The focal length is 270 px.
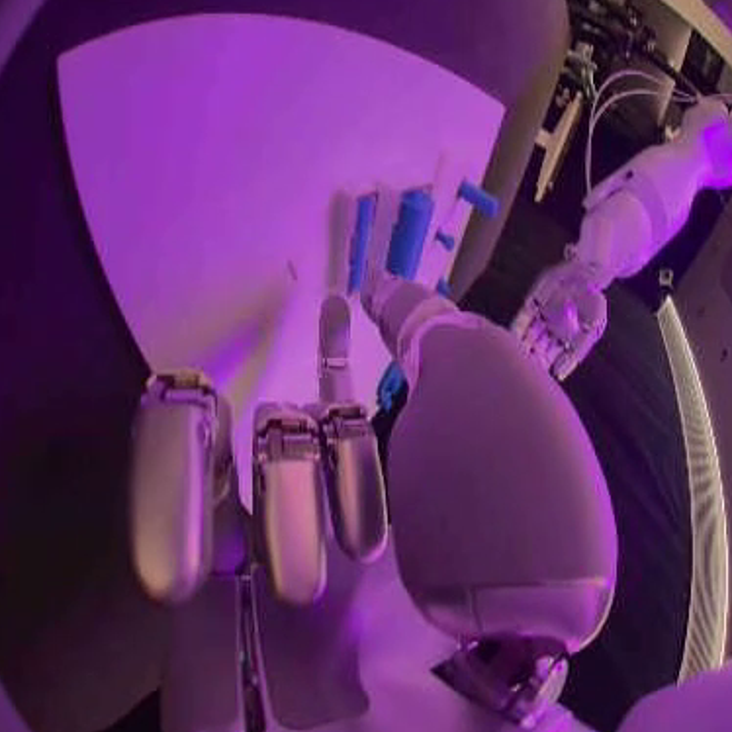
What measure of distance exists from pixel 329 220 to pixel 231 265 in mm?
61

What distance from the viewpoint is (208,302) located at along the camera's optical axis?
10.5 cm

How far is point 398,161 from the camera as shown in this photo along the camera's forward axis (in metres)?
0.16

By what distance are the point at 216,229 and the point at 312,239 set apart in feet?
0.19

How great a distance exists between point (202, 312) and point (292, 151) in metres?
0.07

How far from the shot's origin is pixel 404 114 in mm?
138

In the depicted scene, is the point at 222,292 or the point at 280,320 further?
the point at 280,320

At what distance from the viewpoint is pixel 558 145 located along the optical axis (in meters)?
1.03

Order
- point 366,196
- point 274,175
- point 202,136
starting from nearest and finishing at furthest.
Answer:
point 202,136 < point 274,175 < point 366,196

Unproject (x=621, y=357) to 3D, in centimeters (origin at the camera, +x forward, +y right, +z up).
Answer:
(123.1, 167.7, 6.3)

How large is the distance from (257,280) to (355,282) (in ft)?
0.22

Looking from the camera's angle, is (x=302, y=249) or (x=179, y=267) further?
(x=302, y=249)

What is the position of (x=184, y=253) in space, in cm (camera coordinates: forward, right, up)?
(8.5, -7.0, 3.5)

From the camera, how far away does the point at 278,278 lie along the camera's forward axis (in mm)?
133

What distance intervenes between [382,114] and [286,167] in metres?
0.07

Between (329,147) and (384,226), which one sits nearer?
(329,147)

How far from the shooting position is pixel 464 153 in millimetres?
225

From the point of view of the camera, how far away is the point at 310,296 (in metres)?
0.16

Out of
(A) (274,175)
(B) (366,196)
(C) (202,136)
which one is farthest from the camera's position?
(B) (366,196)

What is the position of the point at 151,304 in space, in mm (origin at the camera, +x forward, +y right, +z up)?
(82, -82, 19)

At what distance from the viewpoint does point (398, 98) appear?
0.420 feet

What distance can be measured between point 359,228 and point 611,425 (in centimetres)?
152.3

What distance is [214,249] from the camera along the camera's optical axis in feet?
0.31
